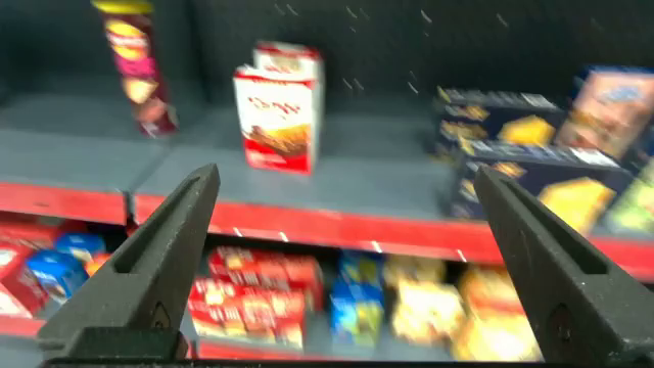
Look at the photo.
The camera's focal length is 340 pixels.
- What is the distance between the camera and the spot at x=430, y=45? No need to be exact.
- About 56 centimeters from the camera.
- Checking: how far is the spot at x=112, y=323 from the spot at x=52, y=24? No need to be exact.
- About 83 centimeters.
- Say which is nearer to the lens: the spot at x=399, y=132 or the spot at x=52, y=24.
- The spot at x=399, y=132, by the look of it.
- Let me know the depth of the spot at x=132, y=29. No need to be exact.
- 48 centimeters, roughly.
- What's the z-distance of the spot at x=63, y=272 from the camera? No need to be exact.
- Looks like 71 centimeters.
